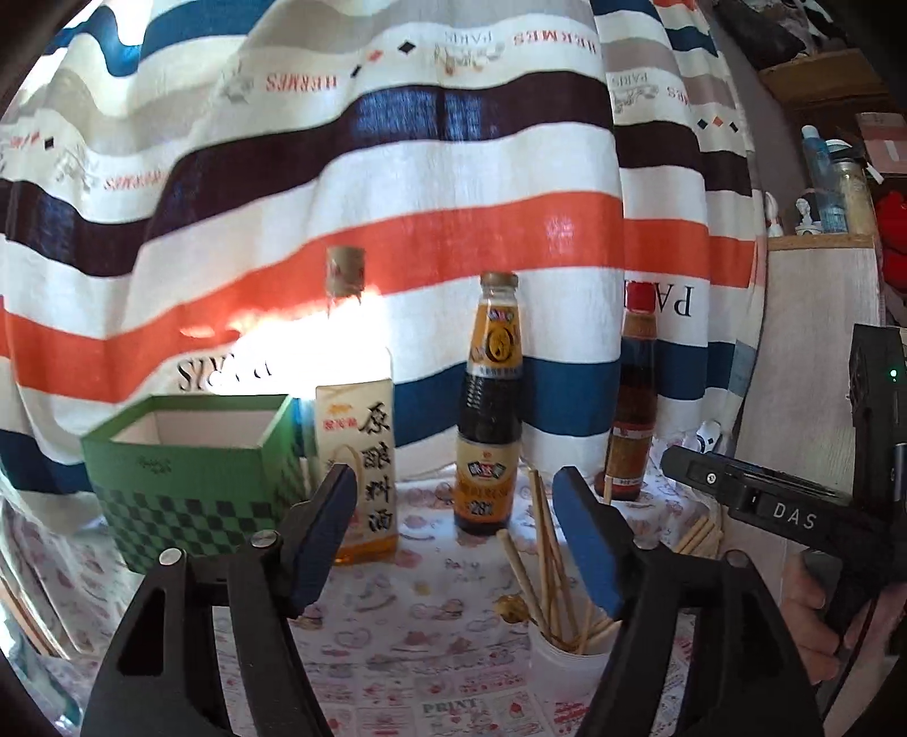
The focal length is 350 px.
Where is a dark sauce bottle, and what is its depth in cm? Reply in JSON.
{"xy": [490, 408], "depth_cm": 29.0}
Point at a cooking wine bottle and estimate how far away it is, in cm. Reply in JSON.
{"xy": [360, 431], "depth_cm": 24.2}
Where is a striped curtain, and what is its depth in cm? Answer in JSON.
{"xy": [397, 198], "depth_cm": 25.3}
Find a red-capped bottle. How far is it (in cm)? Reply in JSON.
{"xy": [632, 408], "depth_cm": 34.8}
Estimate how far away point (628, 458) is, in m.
0.351
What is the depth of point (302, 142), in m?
0.245
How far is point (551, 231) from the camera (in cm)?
25.4
